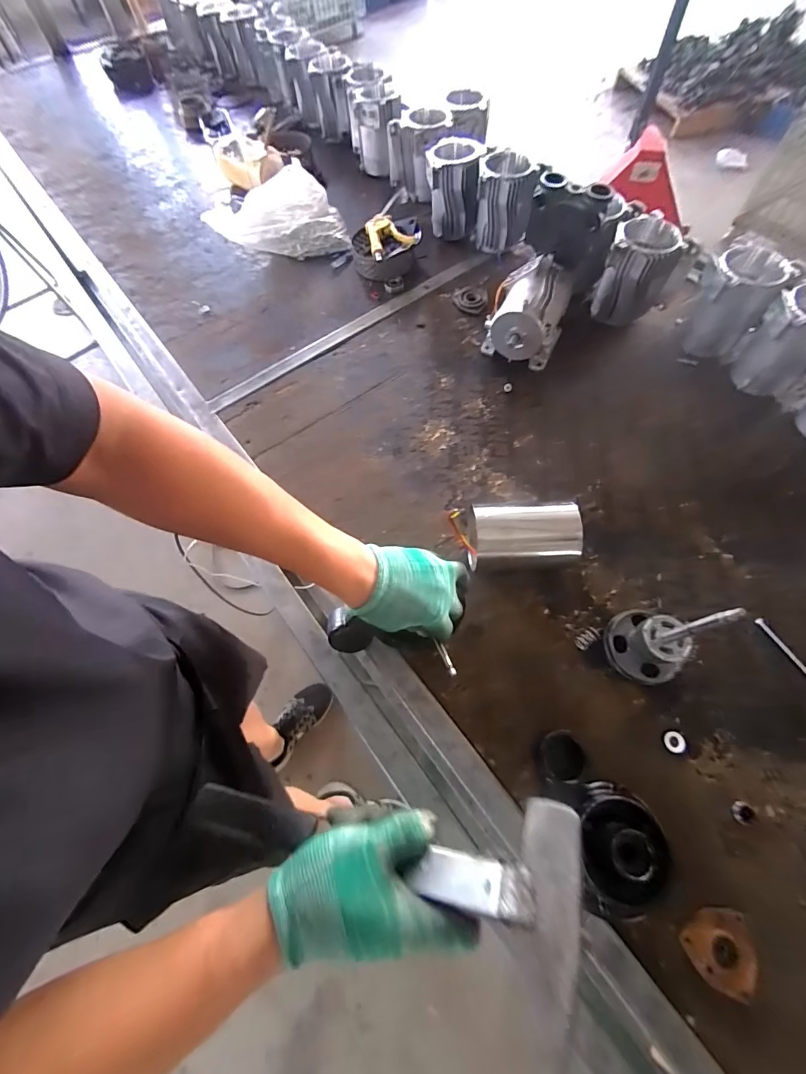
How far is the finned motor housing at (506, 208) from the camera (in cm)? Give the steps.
Endpoints: (508, 148), (498, 255)
Actual span: about 21.6 cm
Span in pixels = sqrt((508 - 498)^2 + (255 - 148)^2) = 107 px
Focal length: about 410 px
Distance from the camera = focal length * actual span / span in pixels = 410 * 21.6 / 107 = 82.8 cm
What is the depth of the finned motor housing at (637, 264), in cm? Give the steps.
Endpoints: (660, 217), (616, 328)
Actual span: about 21.4 cm
Span in pixels = sqrt((660 - 616)^2 + (328 - 217)^2) = 119 px
Distance from the camera = focal length * actual span / span in pixels = 410 * 21.4 / 119 = 73.7 cm
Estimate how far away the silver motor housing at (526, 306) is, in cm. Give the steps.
Endpoints: (548, 254), (513, 362)
Actual span: about 19.8 cm
Span in pixels = sqrt((548 - 513)^2 + (362 - 254)^2) = 114 px
Distance from the camera = focal length * actual span / span in pixels = 410 * 19.8 / 114 = 71.2 cm
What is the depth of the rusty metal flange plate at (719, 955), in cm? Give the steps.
Endpoints: (706, 906), (741, 1003)
Actual span: about 10.1 cm
Span in pixels = sqrt((741 - 706)^2 + (1003 - 906)^2) = 103 px
Distance from the camera = focal length * actual span / span in pixels = 410 * 10.1 / 103 = 40.2 cm
